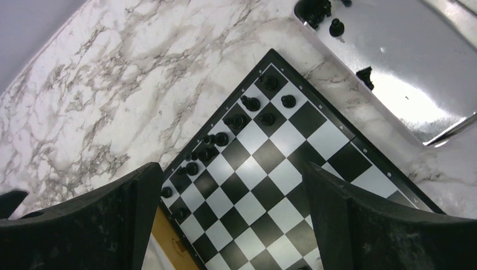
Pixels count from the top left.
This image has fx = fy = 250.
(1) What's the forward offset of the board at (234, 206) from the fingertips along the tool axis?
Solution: Approximately 53 mm
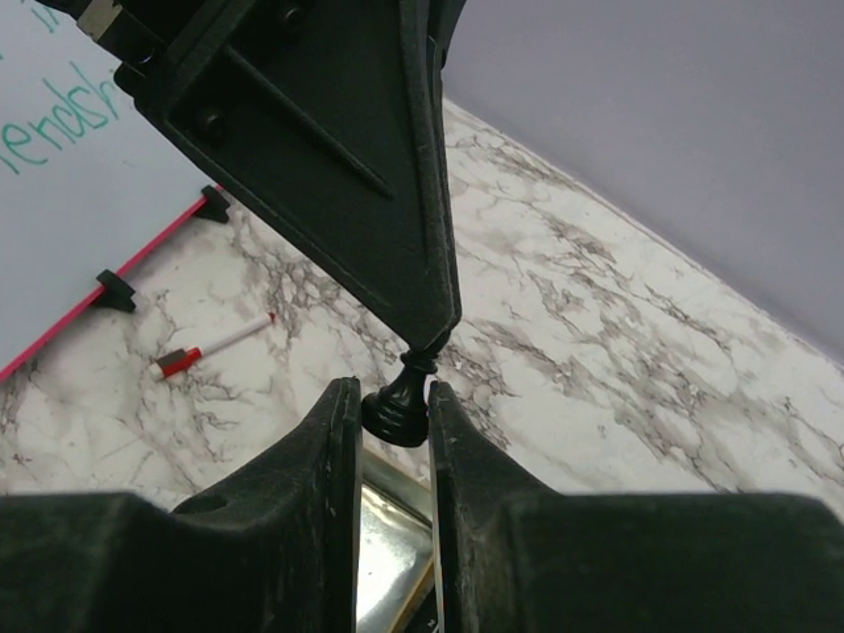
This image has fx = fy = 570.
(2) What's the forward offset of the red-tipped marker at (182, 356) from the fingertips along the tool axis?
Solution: Approximately 194 mm
